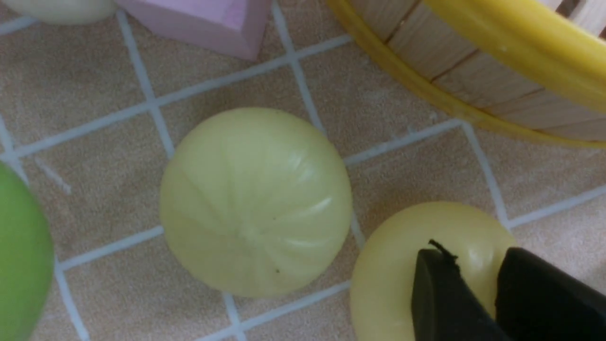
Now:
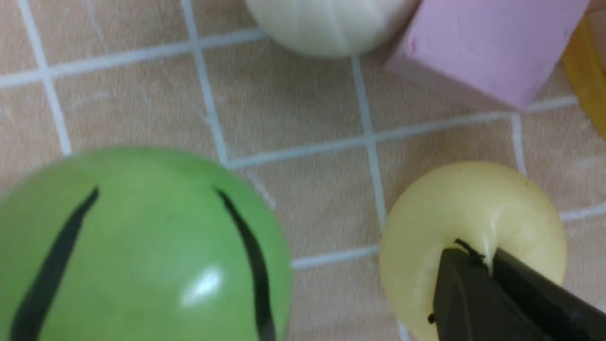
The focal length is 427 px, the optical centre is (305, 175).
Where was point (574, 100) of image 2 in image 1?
[347, 38]
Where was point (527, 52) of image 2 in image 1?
out of view
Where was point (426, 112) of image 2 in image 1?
[206, 70]
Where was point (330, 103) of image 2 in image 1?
[107, 75]
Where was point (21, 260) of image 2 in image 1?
out of view
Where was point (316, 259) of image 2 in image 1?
[122, 238]
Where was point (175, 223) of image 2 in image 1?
out of view
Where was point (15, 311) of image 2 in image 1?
out of view
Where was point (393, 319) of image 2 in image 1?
[214, 290]
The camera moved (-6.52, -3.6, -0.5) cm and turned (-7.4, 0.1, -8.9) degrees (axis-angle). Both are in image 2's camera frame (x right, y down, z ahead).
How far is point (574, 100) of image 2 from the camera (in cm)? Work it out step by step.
In image 1: (347, 38)
Lens distortion: small
Without the rotation = (347, 38) rotated by (7.4, -0.1, 8.9) degrees = (375, -17)
Shift in x = 375 - 574 = -199 px
Pixels from centre = 375 - 305 = 70 px
Depth = (focal length · move right - pixels from centre · move ahead) / shift = (427 · (-6.52) - 70 · (-0.5)) / (-199) = (-2784.04 - (-35)) / (-199) = -2749.04 / (-199) = 13.8 cm
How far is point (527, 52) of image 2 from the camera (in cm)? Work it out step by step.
In image 1: out of view, so can't triangulate
Depth ≈ 10.3 cm
